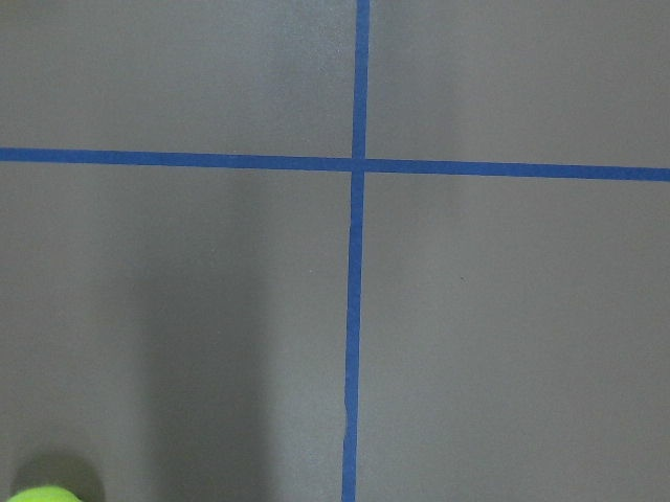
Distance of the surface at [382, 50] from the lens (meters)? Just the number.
0.375
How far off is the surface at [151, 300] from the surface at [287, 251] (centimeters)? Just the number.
11.0
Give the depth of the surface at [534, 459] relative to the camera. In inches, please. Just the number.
14.7
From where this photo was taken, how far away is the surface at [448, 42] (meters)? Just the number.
0.377
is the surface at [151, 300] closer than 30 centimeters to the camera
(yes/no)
No.
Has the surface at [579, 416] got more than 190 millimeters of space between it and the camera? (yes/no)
Yes.
